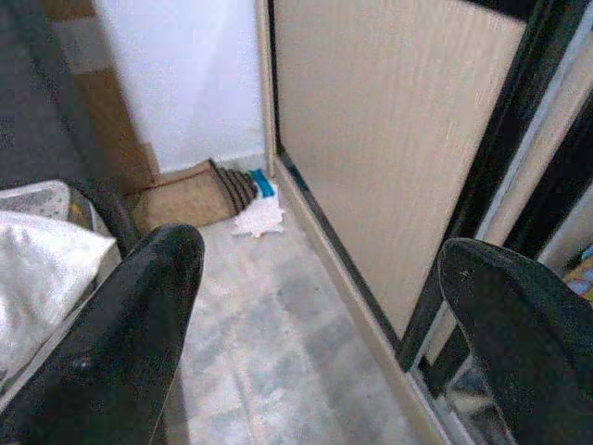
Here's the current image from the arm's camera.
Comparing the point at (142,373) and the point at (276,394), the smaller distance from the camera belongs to the point at (142,373).
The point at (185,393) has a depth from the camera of thirty-three inches.
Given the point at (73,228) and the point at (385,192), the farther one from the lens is the point at (385,192).
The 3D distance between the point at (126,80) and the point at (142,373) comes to forty-five inches.
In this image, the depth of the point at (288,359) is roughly thirty-five inches.
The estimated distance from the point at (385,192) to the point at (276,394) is twenty inches.
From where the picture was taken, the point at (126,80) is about forty-one inches away.
